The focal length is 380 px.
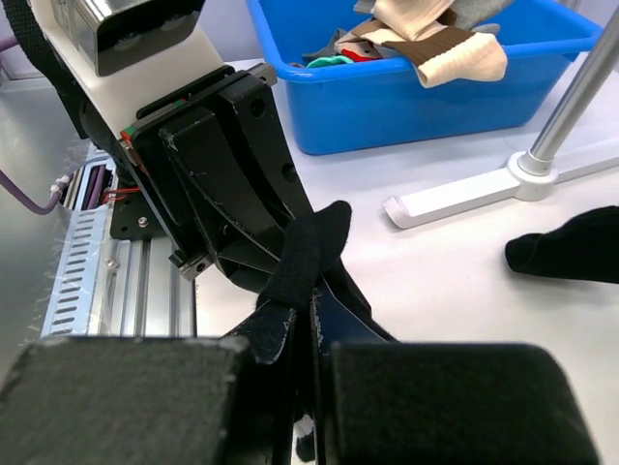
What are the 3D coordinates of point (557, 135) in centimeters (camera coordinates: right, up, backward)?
(24.7, 9.7, -37.5)

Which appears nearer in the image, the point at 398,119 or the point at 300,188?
the point at 300,188

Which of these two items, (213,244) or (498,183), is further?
(498,183)

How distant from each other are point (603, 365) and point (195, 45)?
36.8cm

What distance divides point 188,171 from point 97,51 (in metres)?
0.049

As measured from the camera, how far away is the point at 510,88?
1.454ft

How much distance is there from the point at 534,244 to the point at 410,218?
0.369 ft

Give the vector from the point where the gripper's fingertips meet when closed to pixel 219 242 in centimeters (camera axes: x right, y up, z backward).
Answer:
(-4.4, 1.3, -4.4)

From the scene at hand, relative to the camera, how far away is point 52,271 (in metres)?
0.367

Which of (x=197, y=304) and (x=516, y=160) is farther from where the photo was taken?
(x=516, y=160)

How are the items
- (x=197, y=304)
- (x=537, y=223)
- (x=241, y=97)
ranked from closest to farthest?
(x=241, y=97)
(x=197, y=304)
(x=537, y=223)

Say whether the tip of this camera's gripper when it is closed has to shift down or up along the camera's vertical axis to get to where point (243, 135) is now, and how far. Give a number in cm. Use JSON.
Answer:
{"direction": "up", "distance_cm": 5.9}

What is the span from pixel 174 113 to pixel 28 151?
1.541 feet

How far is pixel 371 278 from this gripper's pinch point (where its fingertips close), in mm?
218

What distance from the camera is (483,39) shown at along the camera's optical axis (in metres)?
0.358

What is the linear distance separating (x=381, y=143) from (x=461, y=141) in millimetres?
109

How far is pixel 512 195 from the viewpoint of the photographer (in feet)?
1.375

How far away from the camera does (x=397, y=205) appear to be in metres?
0.379

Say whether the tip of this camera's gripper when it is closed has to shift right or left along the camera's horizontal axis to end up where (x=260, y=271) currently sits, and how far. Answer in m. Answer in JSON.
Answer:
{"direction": "left", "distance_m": 0.025}

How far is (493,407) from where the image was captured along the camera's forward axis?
0.030m

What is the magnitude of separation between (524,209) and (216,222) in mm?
364

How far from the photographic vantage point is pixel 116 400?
3.1 cm

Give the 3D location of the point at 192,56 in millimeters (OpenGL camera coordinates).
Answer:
(-50, 75, -160)

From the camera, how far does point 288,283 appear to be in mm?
112

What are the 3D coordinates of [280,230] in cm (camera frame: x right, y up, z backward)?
(-1.4, 0.1, -17.3)

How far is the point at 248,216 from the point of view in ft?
0.548

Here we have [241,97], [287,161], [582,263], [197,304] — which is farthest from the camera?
[197,304]
